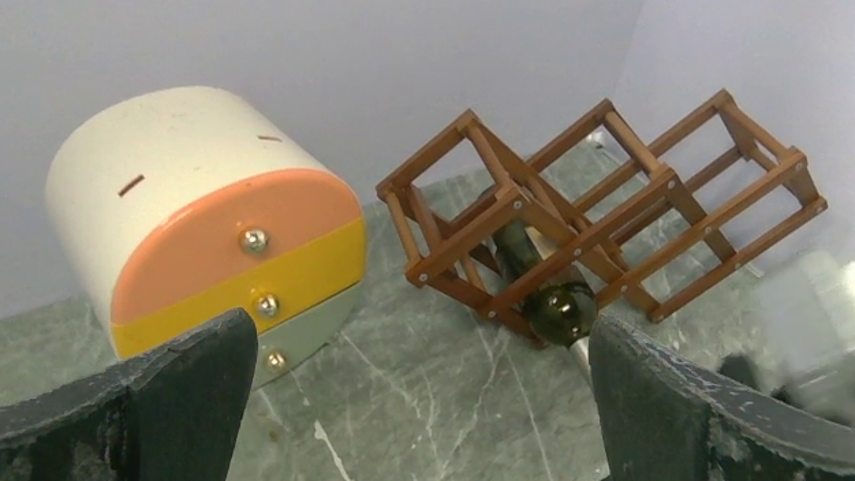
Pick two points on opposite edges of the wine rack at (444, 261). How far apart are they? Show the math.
Actual size ≈ 20.7 cm
Edge pixels: (594, 107), (608, 303)
Apparent size = sqrt((608 - 594)^2 + (303 - 107)^2) = 196 px
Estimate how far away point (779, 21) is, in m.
0.720
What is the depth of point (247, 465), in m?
0.541
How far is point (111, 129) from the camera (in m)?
0.482
